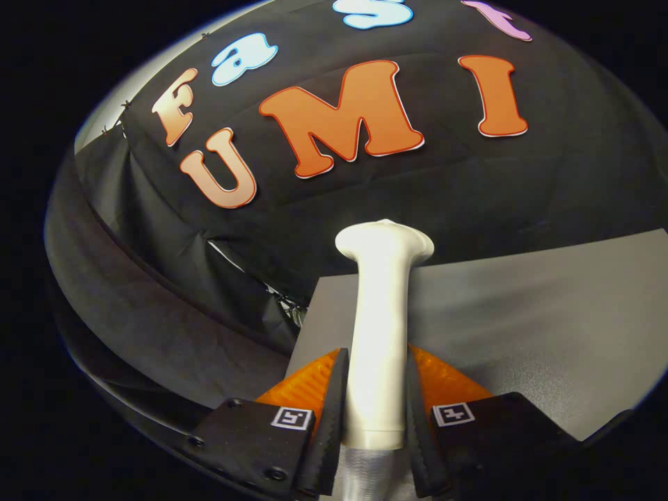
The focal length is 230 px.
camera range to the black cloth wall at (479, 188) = 613mm.
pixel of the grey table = (549, 312)
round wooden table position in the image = Round wooden table not visible.
